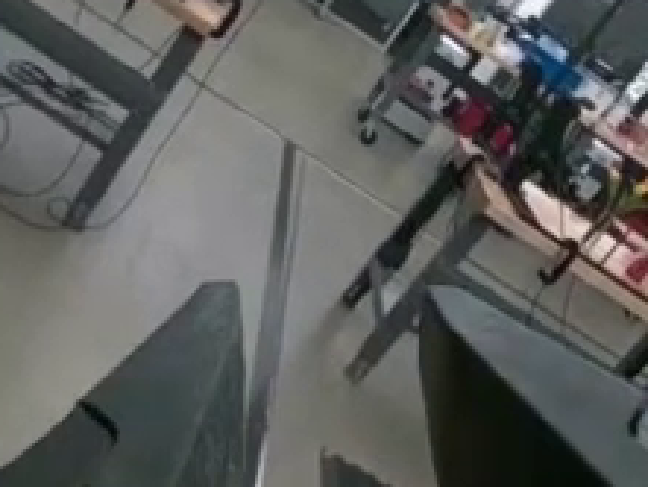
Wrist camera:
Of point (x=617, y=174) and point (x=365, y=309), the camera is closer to point (x=617, y=174).
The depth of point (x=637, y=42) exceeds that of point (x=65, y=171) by eighty-six centimetres.
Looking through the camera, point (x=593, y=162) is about three hundred fifty-three centimetres away.
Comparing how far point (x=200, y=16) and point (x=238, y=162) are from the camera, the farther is point (x=238, y=162).
